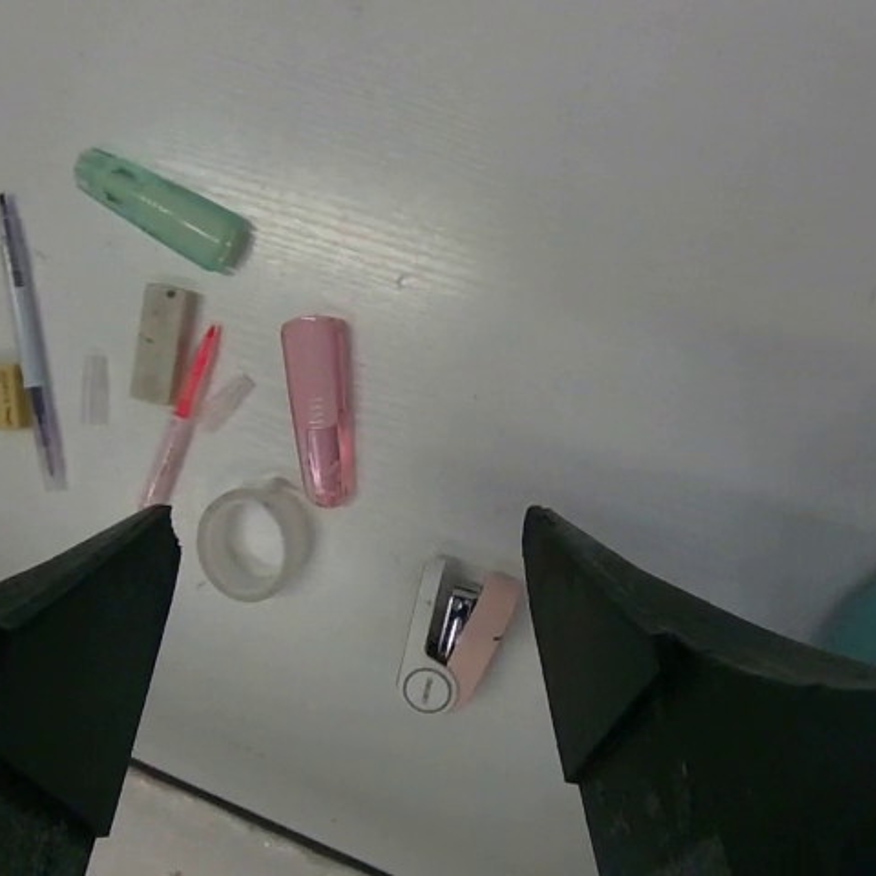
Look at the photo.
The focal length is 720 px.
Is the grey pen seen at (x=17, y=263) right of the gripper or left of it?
To reach the grey pen seen at (x=17, y=263), the hand has to go left.
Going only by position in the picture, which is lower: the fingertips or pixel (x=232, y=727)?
Pixel (x=232, y=727) is lower in the picture.
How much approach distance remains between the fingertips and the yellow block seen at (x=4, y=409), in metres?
For the fingertips to be even with the yellow block seen at (x=4, y=409), the arm must advance 0.151 m.
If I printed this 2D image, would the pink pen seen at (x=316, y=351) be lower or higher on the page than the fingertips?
The pink pen seen at (x=316, y=351) is higher in the 2D image.
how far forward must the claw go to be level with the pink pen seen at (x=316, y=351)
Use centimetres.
In the gripper's forward direction, the gap from the tips to the pink pen seen at (x=316, y=351) measures 14.3 cm.
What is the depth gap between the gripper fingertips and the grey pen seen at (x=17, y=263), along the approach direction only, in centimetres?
The approach depth from the fingertips to the grey pen seen at (x=17, y=263) is about 20.2 cm.
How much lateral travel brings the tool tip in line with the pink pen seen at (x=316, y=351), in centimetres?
Compared with the fingertips, the pink pen seen at (x=316, y=351) sits off to the side by 2.1 cm to the left.
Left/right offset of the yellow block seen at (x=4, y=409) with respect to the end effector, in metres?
The side-to-side move that centers the gripper on the yellow block seen at (x=4, y=409) is 0.178 m to the left.
